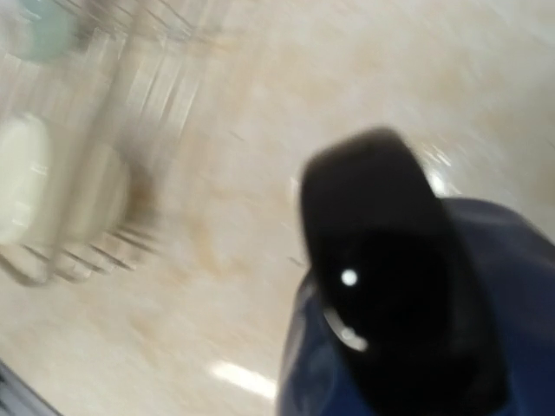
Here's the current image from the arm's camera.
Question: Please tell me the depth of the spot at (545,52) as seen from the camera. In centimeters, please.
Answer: It's 22.8 cm away.

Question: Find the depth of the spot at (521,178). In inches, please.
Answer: 9.0 in from the camera.

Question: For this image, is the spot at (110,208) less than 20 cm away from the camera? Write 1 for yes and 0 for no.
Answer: 0

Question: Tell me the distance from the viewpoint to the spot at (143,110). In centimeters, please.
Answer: The spot at (143,110) sits about 38.5 cm away.

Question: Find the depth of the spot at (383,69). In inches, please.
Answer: Approximately 11.0 in.

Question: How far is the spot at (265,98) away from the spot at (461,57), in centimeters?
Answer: 14.0 cm or so.

